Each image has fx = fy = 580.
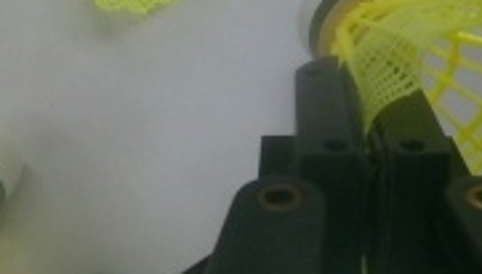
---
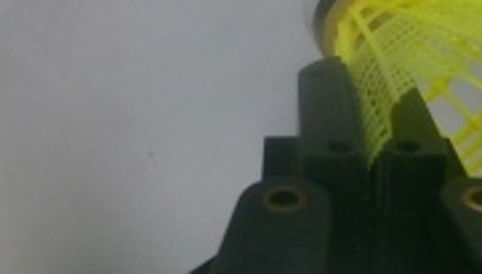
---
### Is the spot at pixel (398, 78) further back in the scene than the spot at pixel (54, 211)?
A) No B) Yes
A

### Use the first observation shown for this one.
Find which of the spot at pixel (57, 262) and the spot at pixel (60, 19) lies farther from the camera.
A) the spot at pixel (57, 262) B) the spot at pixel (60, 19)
B

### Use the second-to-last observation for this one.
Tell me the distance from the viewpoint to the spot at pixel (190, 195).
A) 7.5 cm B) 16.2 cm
B

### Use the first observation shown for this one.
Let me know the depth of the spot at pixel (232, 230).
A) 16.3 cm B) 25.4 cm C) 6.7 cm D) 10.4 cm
C

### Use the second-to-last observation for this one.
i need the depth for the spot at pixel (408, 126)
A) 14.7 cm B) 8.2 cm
B

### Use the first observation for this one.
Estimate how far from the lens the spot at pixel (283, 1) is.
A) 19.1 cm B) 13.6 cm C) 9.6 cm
A

